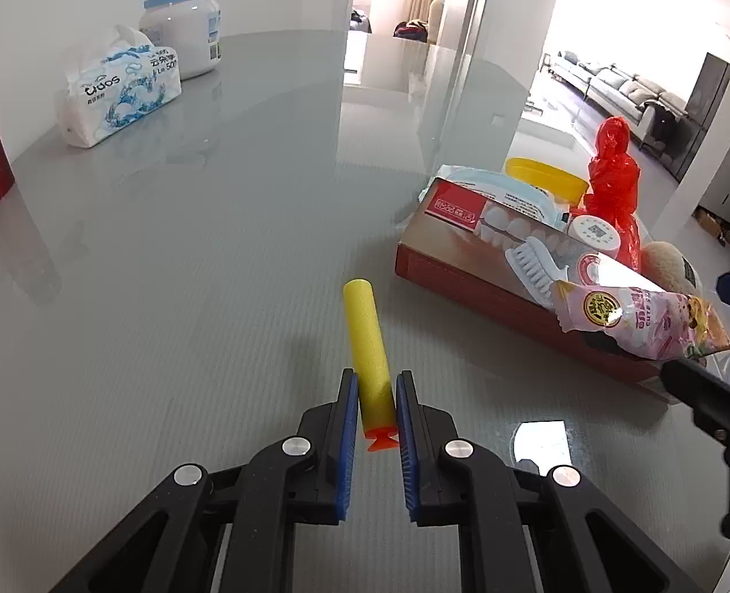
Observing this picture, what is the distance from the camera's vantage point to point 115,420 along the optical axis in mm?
128

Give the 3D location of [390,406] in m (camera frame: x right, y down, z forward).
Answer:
(0.009, 0.038, 0.118)

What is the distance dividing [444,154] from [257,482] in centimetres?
32.1

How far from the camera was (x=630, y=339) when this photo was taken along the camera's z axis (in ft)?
0.415

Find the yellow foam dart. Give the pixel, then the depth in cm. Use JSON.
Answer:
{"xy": [370, 350], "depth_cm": 12.9}

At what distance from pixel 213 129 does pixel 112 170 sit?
0.114 meters

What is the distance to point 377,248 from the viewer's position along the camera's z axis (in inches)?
8.57

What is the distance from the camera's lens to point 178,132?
306 mm

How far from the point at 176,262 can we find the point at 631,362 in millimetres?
268

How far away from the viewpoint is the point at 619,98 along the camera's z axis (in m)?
3.156

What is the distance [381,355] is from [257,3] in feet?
6.101

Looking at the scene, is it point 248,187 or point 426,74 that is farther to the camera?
point 426,74

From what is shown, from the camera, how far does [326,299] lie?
188 mm

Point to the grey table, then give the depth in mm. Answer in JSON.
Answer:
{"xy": [177, 281], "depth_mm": 184}

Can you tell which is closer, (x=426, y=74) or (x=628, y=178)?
(x=628, y=178)

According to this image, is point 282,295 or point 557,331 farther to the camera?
point 282,295

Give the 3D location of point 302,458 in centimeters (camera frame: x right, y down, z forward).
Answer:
(-1.5, 3.8, 7.5)

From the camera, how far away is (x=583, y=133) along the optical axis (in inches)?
108.95

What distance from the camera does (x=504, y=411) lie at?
6.12 inches
